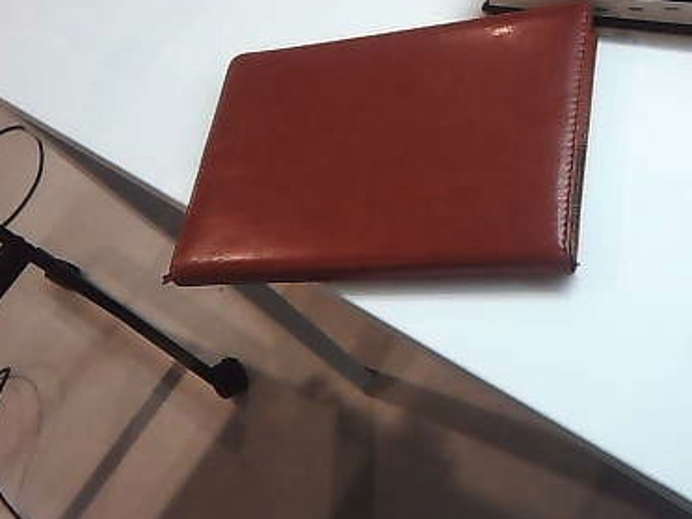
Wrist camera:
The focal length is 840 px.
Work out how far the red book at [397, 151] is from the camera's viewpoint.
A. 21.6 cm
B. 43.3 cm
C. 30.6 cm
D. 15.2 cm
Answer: B. 43.3 cm
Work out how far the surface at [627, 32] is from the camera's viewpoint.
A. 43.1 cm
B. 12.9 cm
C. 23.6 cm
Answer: A. 43.1 cm
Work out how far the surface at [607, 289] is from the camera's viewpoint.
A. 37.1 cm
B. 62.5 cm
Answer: A. 37.1 cm
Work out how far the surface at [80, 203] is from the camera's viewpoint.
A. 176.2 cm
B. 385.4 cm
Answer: A. 176.2 cm
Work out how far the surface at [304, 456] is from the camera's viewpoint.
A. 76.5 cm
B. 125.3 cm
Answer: B. 125.3 cm
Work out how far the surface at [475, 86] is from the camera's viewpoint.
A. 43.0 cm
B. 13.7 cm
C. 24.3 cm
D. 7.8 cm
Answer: A. 43.0 cm
